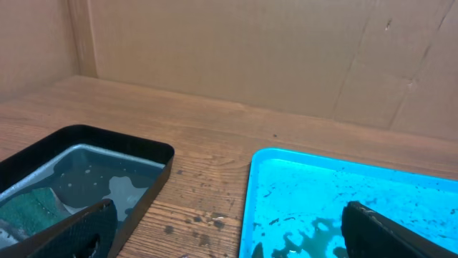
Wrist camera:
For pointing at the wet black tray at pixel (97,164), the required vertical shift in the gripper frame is down.
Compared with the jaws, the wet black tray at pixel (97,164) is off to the left.
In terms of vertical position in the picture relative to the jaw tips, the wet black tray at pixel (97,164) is further up.
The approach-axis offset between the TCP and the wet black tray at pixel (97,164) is 0.216 m.
